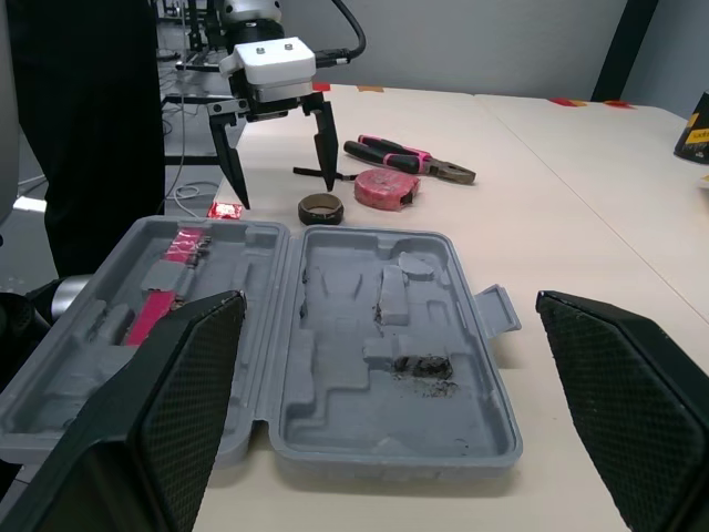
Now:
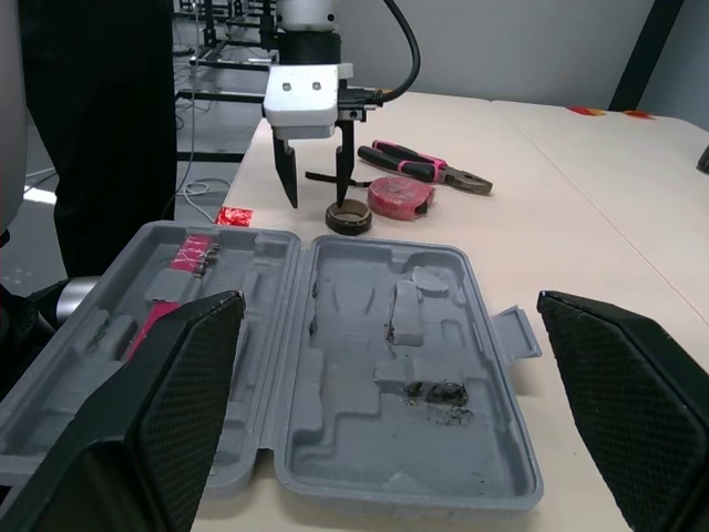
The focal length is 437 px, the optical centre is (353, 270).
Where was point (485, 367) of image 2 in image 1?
[469, 342]
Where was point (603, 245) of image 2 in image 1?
[582, 228]
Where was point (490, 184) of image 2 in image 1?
[473, 174]
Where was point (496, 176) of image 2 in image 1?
[478, 166]
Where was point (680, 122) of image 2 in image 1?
[658, 111]
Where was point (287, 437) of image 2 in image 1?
[280, 409]
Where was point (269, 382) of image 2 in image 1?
[263, 362]
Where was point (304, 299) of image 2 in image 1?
[294, 285]
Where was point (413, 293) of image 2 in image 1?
[399, 276]
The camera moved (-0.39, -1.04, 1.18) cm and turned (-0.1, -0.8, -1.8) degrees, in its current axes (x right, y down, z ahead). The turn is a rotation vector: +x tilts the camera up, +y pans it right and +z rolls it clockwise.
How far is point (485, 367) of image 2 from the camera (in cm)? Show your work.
Match in image 1: (469, 342)
Lens distortion: small
Corrected for the turn = (469, 342) rotated by (0.1, 0.8, 1.8) degrees = (473, 345)
Parallax in y = 345 - 367 = -22 px
Pixels from centre = 345 - 270 = 75 px
Depth = (focal length · move down - pixels from centre · move ahead) / parallax = (437 · (-1.04) - 75 · 1.18) / (-22) = (-454.48 - 88.5) / (-22) = -542.98 / (-22) = 24.7 cm
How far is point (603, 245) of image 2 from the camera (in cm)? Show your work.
Match in image 1: (582, 228)
Lens distortion: small
Corrected for the turn = (582, 228) rotated by (0.1, 0.8, 1.8) degrees = (591, 234)
Parallax in x = 591 - 603 = -12 px
Pixels from centre = 591 - 353 = 238 px
Depth = (focal length · move right - pixels from centre · move ahead) / parallax = (437 · (-0.39) - 238 · 1.18) / (-12) = (-170.43 - 280.84) / (-12) = -451.27 / (-12) = 37.6 cm
